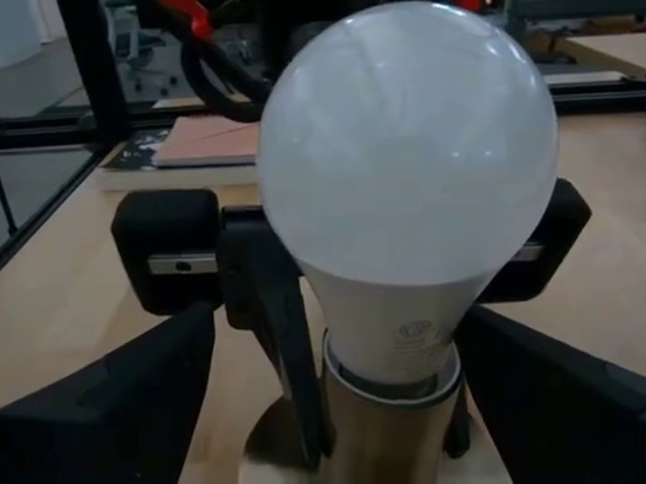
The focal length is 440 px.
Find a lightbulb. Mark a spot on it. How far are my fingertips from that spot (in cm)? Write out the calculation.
Where the fingertips would meet: at (335, 318), depth ~ 10.9 cm
Lightbulb: at (407, 159), depth ~ 6.7 cm
Forward = object depth - fingertip depth = 6.7 - 10.9 = -4.2 cm
Right of the fingertips ~ 0.7 cm
Down from the fingertips ~ -3.1 cm
Distance = sqrt(forward**2 + right**2 + down**2) = sqrt((-4.2)**2 + 0.7**2 + (-3.1)**2) = 5.3 cm
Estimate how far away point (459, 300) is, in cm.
7.9
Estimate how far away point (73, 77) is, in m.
3.59
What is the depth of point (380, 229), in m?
0.07
